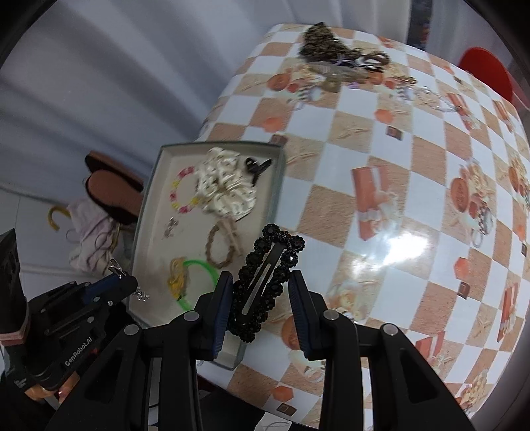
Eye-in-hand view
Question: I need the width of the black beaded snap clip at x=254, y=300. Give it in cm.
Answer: 2.9 centimeters

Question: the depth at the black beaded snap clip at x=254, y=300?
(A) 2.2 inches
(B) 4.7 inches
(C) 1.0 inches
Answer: B

